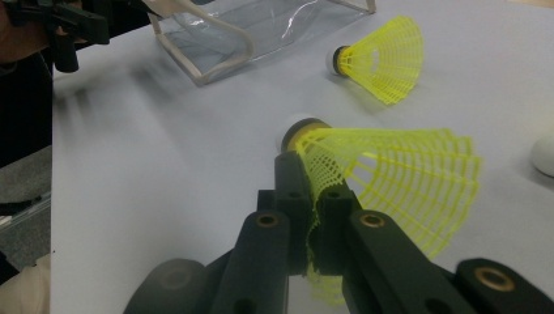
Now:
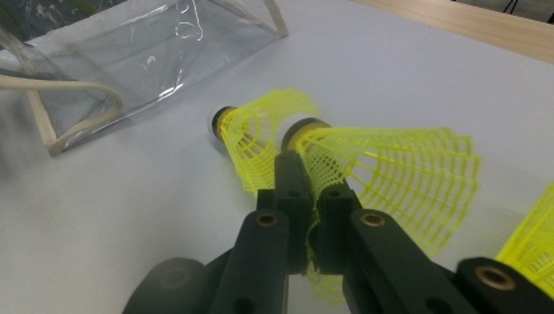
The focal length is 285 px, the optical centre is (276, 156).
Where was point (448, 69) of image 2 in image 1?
[525, 29]
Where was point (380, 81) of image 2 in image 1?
[462, 38]
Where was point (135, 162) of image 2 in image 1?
[266, 89]
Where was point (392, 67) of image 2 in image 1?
[472, 29]
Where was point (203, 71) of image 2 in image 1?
[307, 36]
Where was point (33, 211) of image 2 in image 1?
[194, 115]
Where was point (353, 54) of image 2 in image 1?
[435, 22]
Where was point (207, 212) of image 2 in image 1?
[331, 114]
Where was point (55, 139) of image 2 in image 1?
[201, 74]
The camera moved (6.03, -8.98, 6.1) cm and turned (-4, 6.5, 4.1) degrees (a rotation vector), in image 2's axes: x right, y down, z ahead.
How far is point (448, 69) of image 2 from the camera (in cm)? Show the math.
Same point in image 1: (525, 29)
Lens distortion: small
Corrected for the turn = (525, 29) rotated by (4, -6.5, -4.1) degrees = (471, 1)
Parallax in y = 1 - 69 = -68 px
Pixels from centre = 1 - 156 = -155 px
Depth = (focal length * move down - pixels from centre * move ahead) / parallax = (285 * (-8.98) - (-155) * 6.1) / (-68) = (-2559.3 - (-945.5)) / (-68) = -1613.8 / (-68) = 23.7 cm
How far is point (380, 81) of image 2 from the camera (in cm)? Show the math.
Same point in image 1: (462, 38)
Lens distortion: small
Corrected for the turn = (462, 38) rotated by (4, -6.5, -4.1) degrees = (415, 11)
Parallax in y = 11 - 81 = -70 px
Pixels from centre = 11 - 156 = -145 px
Depth = (focal length * move down - pixels from centre * move ahead) / parallax = (285 * (-8.98) - (-145) * 6.1) / (-70) = (-2559.3 - (-884.5)) / (-70) = -1674.8 / (-70) = 23.9 cm
